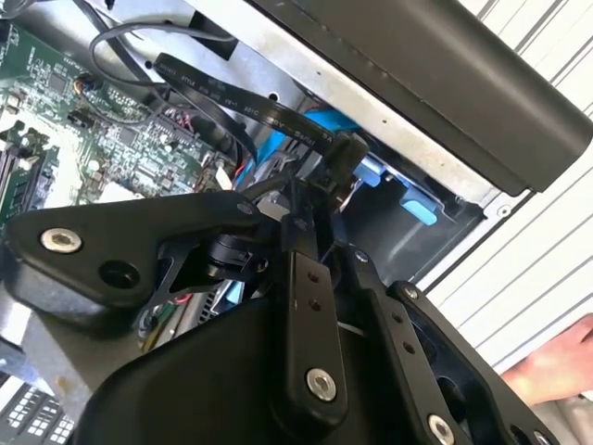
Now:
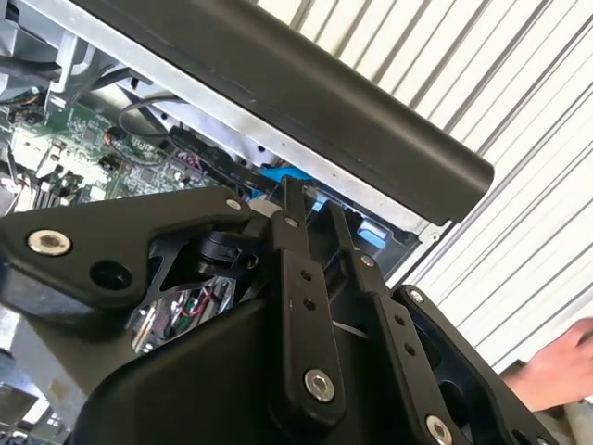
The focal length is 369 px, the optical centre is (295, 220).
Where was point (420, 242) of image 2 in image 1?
[484, 217]
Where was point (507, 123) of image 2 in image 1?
hidden
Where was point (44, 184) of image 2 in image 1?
[0, 142]
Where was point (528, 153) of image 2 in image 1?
hidden
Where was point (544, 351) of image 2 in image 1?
[546, 346]
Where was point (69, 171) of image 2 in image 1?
[32, 129]
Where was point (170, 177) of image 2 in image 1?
[154, 139]
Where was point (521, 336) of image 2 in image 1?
[534, 331]
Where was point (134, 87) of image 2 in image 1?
[110, 6]
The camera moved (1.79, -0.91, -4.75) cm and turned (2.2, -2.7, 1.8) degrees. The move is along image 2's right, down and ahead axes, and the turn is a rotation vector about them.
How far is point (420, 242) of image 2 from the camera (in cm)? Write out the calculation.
Match in image 1: (484, 217)
Lens distortion: small
Corrected for the turn = (484, 217) rotated by (-2.2, 2.7, -1.8) degrees = (507, 225)
Parallax in x = 507 - 420 = 87 px
Pixels from centre = 507 - 295 = 212 px
Depth = (focal length * move right - pixels from centre * move ahead) / parallax = (369 * 1.79 - 212 * (-4.75)) / 87 = (660.51 - (-1007)) / 87 = 1667.51 / 87 = 19.2 cm
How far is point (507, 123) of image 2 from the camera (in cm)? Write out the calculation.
Match in image 1: hidden, so can't triangulate
Depth ~ 31.5 cm
